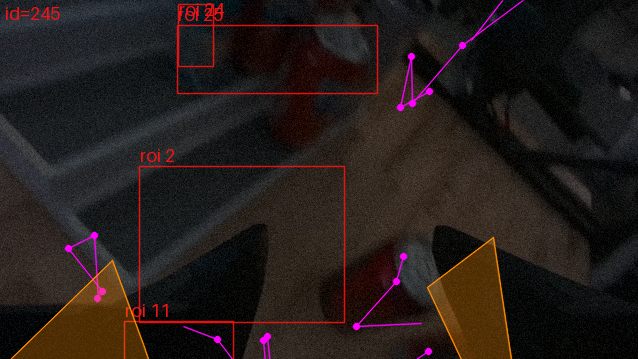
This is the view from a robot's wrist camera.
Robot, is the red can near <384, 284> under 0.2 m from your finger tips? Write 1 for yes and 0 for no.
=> 1
